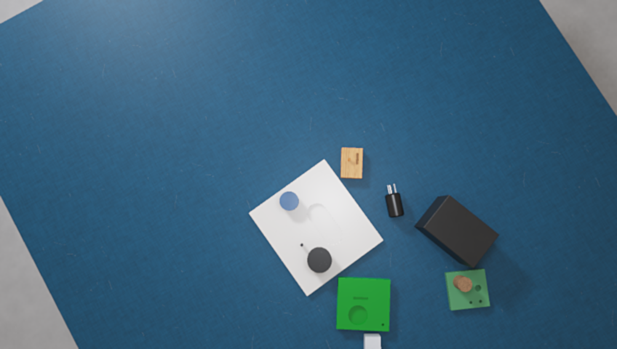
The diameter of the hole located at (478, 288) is 1.3 cm.
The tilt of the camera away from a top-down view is 6°.
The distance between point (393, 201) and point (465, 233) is 14.3 cm.
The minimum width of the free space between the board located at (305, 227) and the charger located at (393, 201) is 3.7 cm.
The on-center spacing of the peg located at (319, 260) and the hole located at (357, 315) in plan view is 13.0 cm.
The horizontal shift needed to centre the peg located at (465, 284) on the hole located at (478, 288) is 3.7 cm.
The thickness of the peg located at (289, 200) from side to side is 3.9 cm.
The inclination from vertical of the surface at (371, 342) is 90°.
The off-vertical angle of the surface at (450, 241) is 90°.
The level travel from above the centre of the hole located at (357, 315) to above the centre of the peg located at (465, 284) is 21.2 cm.
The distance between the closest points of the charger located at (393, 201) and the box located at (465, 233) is 3.4 cm.
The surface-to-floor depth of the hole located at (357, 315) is 0.7 cm.
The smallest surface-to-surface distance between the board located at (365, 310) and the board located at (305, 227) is 0.5 cm.
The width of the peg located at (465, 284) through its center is 2.7 cm.
